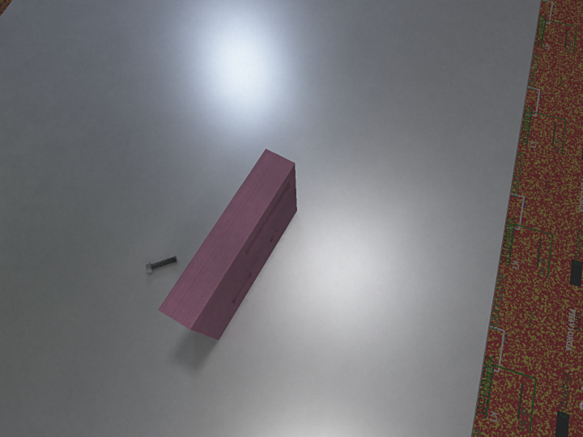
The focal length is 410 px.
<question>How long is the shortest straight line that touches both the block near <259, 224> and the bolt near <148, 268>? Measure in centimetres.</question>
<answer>5.0 centimetres.</answer>
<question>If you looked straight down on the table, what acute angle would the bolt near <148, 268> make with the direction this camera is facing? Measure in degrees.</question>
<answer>75 degrees.</answer>
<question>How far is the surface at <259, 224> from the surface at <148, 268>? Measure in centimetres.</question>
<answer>14.9 centimetres.</answer>
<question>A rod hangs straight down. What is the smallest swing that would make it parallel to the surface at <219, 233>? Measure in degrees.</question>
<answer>90 degrees.</answer>
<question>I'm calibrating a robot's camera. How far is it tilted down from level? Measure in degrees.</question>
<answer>69 degrees.</answer>
